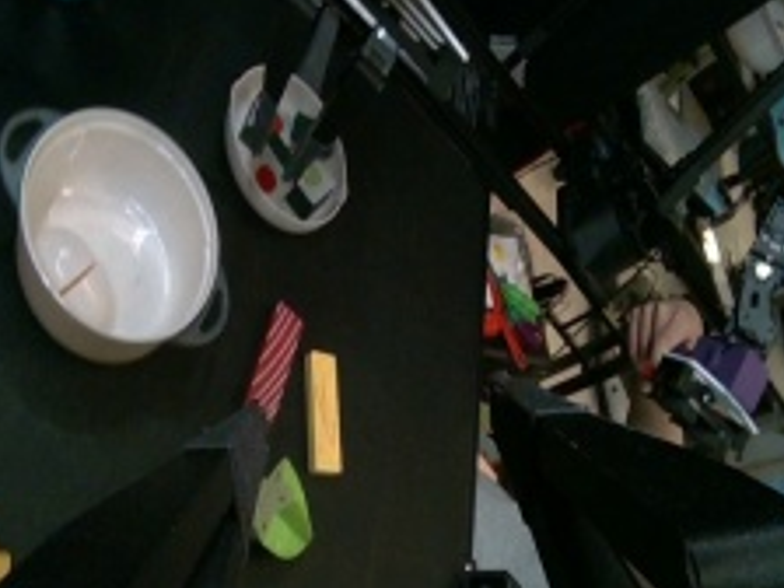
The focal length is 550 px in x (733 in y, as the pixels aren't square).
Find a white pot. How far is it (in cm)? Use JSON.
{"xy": [117, 243], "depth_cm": 37.0}
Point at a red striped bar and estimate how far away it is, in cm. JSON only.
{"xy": [285, 334], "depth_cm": 43.9}
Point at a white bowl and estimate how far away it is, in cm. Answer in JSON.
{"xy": [243, 92], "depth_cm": 44.7}
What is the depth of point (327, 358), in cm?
46.3
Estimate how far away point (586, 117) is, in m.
0.78
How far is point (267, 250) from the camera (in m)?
0.46
